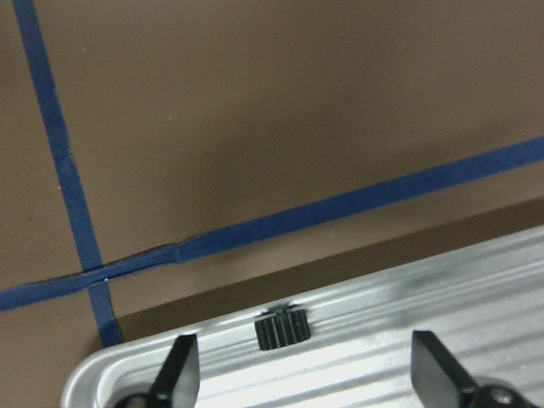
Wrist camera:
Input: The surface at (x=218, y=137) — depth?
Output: ~0.180 metres.
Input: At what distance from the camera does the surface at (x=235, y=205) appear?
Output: ~0.179 metres.
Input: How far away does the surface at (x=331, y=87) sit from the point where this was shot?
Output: ~0.177 metres.
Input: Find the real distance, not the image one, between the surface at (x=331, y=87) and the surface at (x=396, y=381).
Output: ~0.132 metres.
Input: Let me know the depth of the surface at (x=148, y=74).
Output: ~0.184 metres.
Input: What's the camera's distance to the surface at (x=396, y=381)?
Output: ~0.170 metres.
